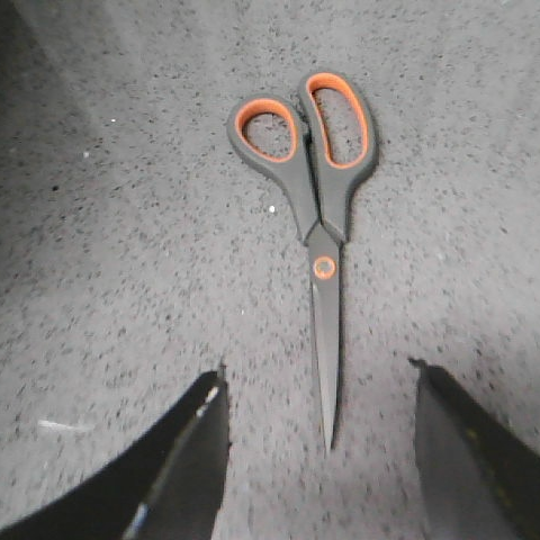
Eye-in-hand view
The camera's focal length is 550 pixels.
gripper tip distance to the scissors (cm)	18
